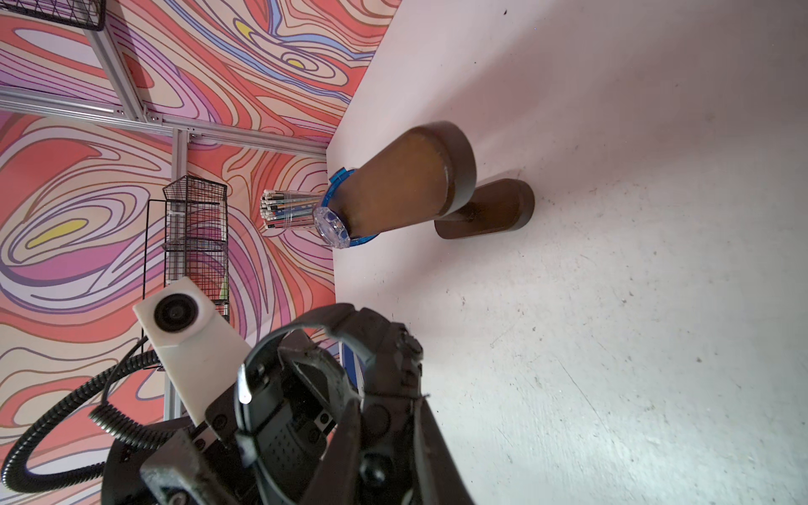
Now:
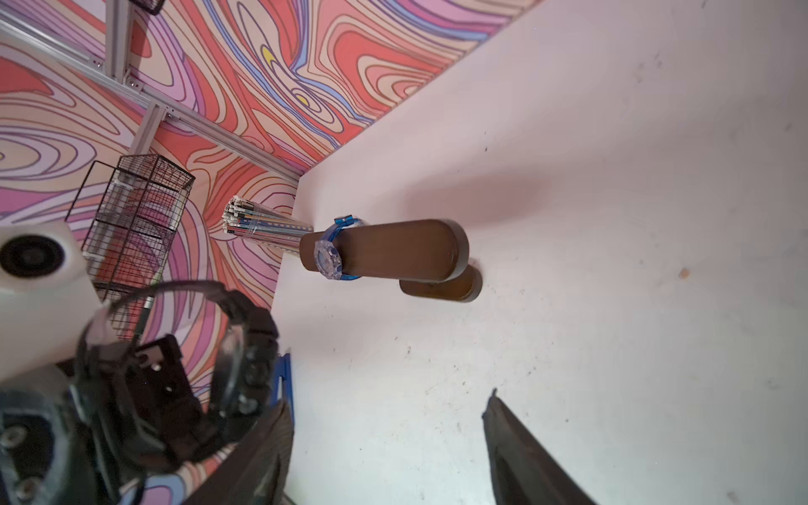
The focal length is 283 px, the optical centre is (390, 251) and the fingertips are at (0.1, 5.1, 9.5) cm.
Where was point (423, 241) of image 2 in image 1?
[408, 167]
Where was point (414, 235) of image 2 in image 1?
[396, 164]
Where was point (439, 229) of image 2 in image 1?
[419, 140]
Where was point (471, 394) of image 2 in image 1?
[546, 340]
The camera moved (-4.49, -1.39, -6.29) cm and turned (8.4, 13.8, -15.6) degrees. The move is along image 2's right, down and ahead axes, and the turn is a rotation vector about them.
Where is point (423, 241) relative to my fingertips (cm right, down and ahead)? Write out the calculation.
In image 1: (408, 167)
Lens distortion: small
Corrected for the turn = (408, 167) rotated by (-8.4, -13.8, 15.6) degrees = (357, 208)
Shift in x = 357 − 423 = -66 px
Pixels from centre = 357 − 390 = -33 px
Depth = (focal length × move right − pixels from centre × move ahead) ÷ shift = (283 × (-4.49) − (-33) × (-6.29)) ÷ (-66) = (-1270.67 − 207.57) ÷ (-66) = -1478.24 ÷ (-66) = 22.4 cm
Right of the camera = (x − centre x) × depth ÷ focal length = (423 − 390) × 22.4 ÷ 283 = 2.6 cm
Down from the camera = (y − centre y) × depth ÷ focal length = (241 − 251) × 22.4 ÷ 283 = -0.8 cm
Offset = (right, down, depth) − fingertips = (2.6, -0.8, 22.4) − (0.1, 5.1, 9.5) = (2.5, -5.9, 12.9) cm
Would closing now pinch that exact spot? no
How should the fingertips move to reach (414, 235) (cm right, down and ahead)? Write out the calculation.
In image 1: (396, 164)
Lens distortion: small
Corrected for the turn = (396, 164) rotated by (-8.4, -13.8, 15.6) degrees = (346, 202)
Shift in x = 346 − 414 = -68 px
Pixels from centre = 346 − 390 = -44 px
Depth = (focal length × move right − pixels from centre × move ahead) ÷ shift = (283 × (-4.49) − (-44) × (-6.29)) ÷ (-68) = (-1270.67 − 276.76) ÷ (-68) = -1547.43 ÷ (-68) = 22.8 cm
Right of the camera = (x − centre x) × depth ÷ focal length = (414 − 390) × 22.8 ÷ 283 = 1.9 cm
Down from the camera = (y − centre y) × depth ÷ focal length = (235 − 251) × 22.8 ÷ 283 = -1.3 cm
Offset = (right, down, depth) − fingertips = (1.9, -1.3, 22.8) − (0.1, 5.1, 9.5) = (1.8, -6.4, 13.3) cm
Would closing now pinch that exact spot? no
